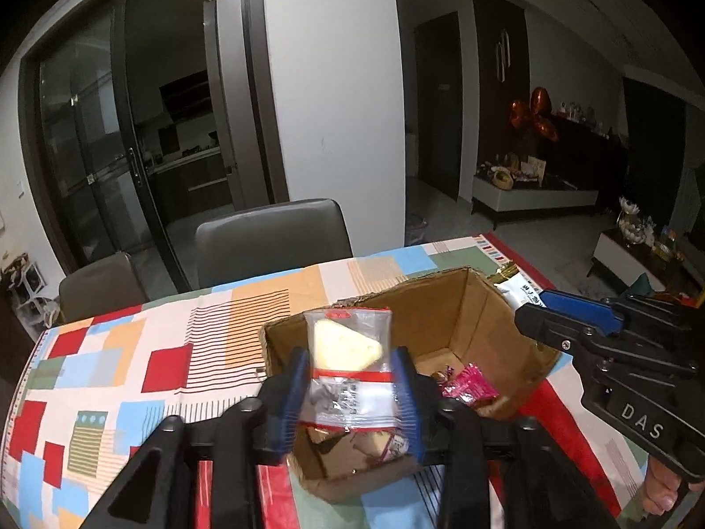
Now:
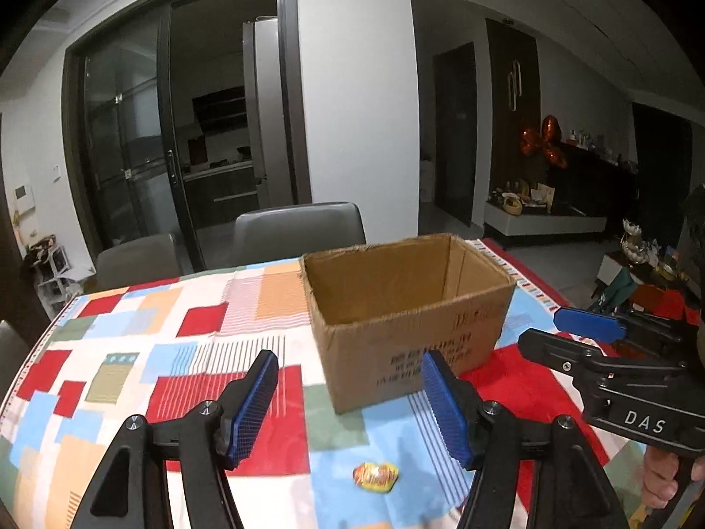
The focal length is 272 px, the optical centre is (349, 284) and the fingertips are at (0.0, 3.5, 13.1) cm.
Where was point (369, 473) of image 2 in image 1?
out of view
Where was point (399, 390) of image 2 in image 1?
[403, 470]
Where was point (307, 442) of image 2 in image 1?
out of view
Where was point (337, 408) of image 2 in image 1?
[330, 497]
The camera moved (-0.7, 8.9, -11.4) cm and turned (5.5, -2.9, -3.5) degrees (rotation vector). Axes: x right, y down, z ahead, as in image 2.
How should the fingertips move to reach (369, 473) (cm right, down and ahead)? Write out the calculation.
Same point in image 1: out of view, so can't triangulate
Estimated depth ≈ 23.2 cm
Right of the camera ≈ 2.1 cm
Down from the camera ≈ 19.5 cm
From the fingertips = (right, down, depth) - fingertips = (2.1, 19.5, 23.2) - (0.0, 3.5, 13.1) = (2.1, 16.0, 10.1) cm
Between the fingers? no
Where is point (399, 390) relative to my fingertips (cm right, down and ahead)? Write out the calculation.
Same point in image 1: (403, 470)
Lens distortion: too large to triangulate
Estimated depth ≈ 31.7 cm
Right of the camera ≈ 6.2 cm
Down from the camera ≈ 13.2 cm
From the fingertips = (right, down, depth) - fingertips = (6.2, 13.2, 31.7) - (0.0, 3.5, 13.1) = (6.2, 9.7, 18.6) cm
Between the fingers? no
